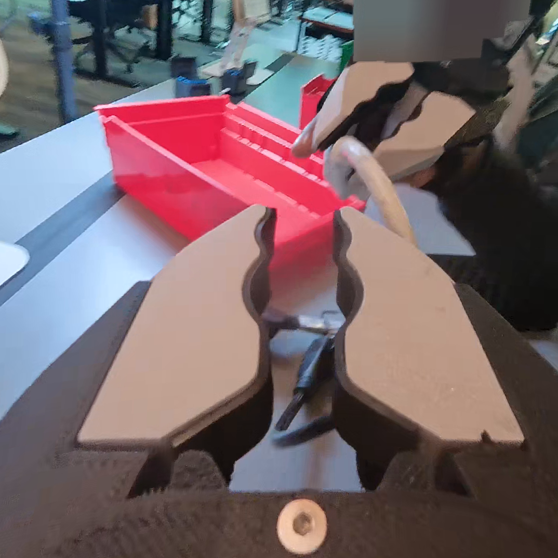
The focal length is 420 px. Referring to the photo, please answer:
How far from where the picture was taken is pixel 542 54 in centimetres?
149.0

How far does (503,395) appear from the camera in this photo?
70 mm

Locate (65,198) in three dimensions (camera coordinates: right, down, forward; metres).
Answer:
(-0.260, -0.106, 0.530)

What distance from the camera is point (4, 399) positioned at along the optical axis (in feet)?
1.048

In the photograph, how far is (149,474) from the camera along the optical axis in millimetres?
65

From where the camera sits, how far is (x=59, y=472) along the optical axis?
0.209 ft

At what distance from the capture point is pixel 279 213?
0.586 meters

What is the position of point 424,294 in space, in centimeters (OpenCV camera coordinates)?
(3.2, 0.2, 9.0)

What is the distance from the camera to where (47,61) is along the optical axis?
10.765 ft

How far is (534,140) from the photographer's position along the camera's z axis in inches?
44.30

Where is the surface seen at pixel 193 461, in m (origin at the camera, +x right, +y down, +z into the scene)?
(-0.012, 0.025, 0.063)

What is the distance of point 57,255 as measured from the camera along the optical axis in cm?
44.6
